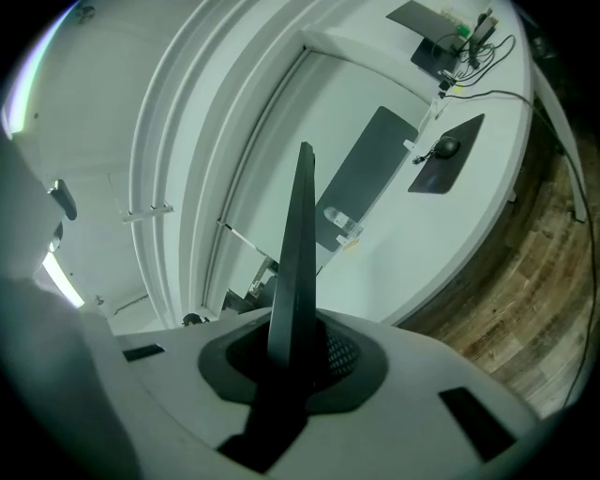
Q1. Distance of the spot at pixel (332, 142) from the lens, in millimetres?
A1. 717 millimetres

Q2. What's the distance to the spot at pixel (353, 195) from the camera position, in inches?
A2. 27.9 inches

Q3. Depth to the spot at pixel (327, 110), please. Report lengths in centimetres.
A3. 66.3 centimetres

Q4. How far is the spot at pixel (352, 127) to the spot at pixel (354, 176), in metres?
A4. 0.305 metres

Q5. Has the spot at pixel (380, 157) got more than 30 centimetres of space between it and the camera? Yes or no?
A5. yes

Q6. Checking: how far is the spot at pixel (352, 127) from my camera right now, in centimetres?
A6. 64.9 centimetres

